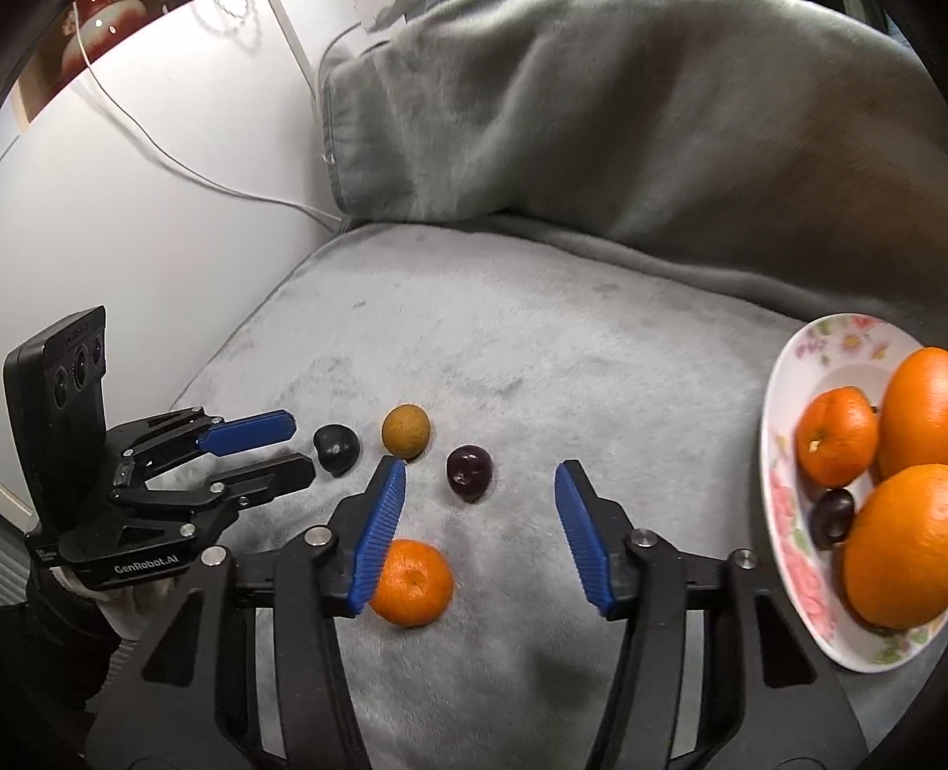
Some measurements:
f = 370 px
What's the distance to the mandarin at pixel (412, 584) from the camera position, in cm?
11.9cm
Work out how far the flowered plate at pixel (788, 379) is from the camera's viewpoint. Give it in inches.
4.6in
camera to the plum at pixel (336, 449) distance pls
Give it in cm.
18.3cm
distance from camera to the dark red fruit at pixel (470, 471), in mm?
153mm
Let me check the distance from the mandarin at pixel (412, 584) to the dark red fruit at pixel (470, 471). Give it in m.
0.054m
